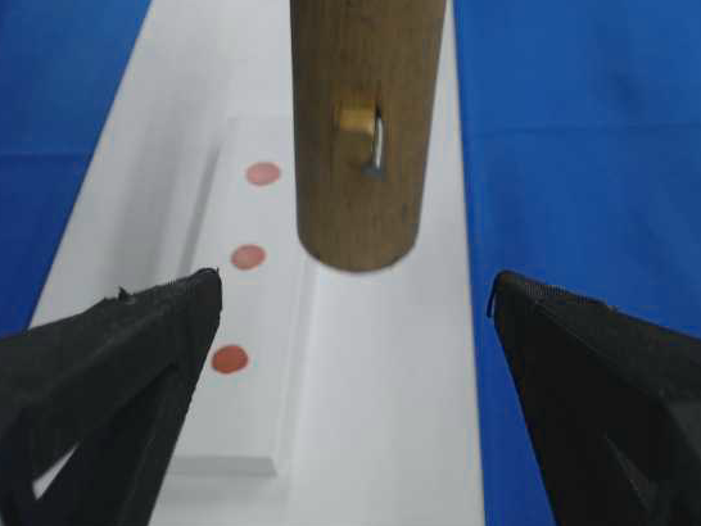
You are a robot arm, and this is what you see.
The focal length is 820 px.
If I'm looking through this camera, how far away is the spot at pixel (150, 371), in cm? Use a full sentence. In this image, the depth of the spot at pixel (150, 371) is roughly 12.9 centimeters.
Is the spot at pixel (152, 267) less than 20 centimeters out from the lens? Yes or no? No.
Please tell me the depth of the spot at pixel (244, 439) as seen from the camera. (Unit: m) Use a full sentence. The estimated depth of the spot at pixel (244, 439) from the camera is 0.339 meters.
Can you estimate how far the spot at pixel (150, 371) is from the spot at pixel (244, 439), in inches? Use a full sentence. The distance of the spot at pixel (244, 439) from the spot at pixel (150, 371) is about 8.5 inches.
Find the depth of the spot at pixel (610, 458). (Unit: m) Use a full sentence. The spot at pixel (610, 458) sits 0.129 meters from the camera.
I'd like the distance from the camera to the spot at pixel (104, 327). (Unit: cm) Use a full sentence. The z-distance from the camera to the spot at pixel (104, 327) is 12.2 centimeters.
